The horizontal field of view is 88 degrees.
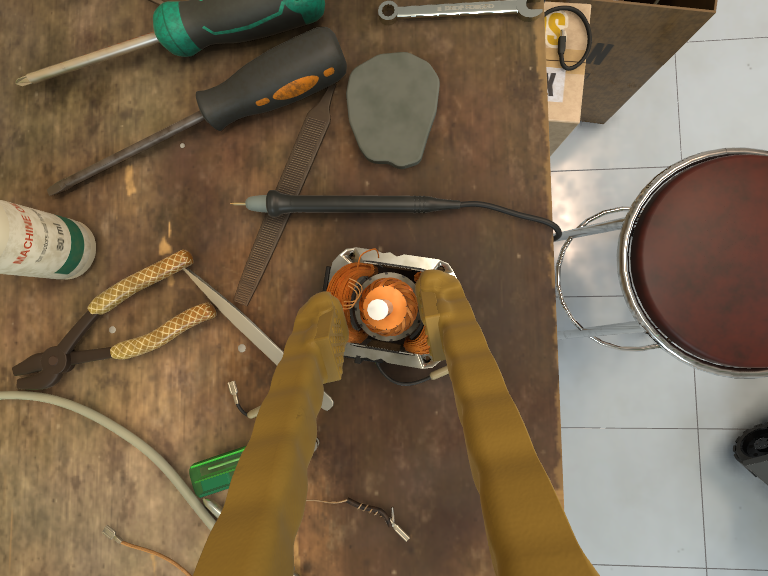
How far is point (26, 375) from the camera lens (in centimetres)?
27.9

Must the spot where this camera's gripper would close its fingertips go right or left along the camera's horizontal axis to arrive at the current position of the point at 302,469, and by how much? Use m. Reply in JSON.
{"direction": "left", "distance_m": 0.018}

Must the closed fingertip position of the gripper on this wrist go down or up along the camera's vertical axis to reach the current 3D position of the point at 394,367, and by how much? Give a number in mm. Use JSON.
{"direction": "down", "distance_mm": 42}

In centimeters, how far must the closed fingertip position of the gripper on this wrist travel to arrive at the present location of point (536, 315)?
12.9

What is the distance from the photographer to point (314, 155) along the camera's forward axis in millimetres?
270

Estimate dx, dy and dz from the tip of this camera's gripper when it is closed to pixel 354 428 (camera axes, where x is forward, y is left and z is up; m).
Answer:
(0.087, 0.018, -0.082)

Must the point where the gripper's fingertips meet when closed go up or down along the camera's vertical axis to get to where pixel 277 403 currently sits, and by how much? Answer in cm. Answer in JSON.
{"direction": "down", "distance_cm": 2.1}

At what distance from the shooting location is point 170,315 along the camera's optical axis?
0.274 metres

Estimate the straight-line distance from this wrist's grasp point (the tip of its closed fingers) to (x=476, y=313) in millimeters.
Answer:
105

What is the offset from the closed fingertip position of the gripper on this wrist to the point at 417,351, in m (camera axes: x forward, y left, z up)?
(0.046, -0.020, -0.025)

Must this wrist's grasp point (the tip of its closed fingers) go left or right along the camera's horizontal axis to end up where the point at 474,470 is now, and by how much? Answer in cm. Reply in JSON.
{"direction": "right", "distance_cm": 1.9}

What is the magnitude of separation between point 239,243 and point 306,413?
19.5cm

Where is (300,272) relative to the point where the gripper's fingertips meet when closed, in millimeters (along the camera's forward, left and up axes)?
(96, 55, 20)

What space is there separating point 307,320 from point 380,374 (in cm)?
11.5

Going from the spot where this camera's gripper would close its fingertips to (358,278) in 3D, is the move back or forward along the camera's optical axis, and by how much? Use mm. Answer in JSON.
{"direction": "forward", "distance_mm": 48}

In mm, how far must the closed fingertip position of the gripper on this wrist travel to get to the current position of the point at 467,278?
104

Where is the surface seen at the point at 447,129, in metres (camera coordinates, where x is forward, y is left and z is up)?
(0.267, -0.043, 0.106)

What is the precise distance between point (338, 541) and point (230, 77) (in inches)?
12.04

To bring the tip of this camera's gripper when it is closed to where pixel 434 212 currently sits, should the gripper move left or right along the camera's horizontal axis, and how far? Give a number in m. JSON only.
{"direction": "right", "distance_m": 0.035}

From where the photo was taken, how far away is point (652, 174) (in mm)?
935
